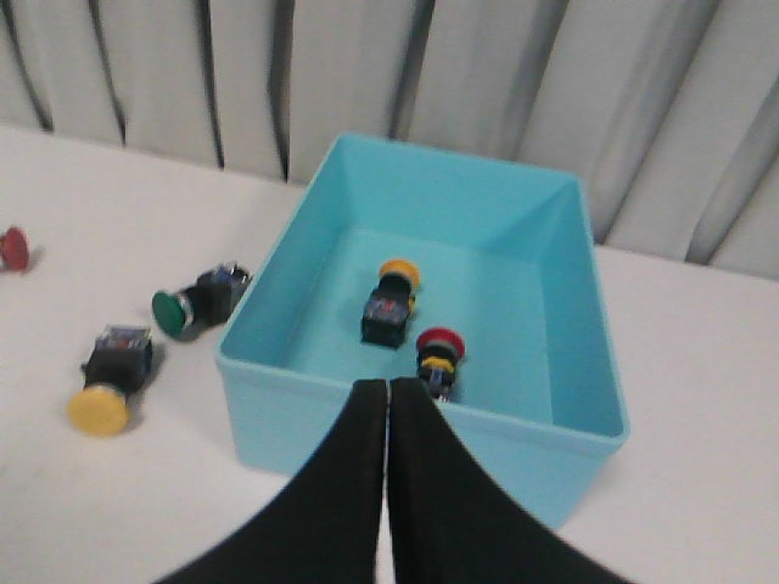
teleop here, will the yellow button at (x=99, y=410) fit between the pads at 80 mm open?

yes

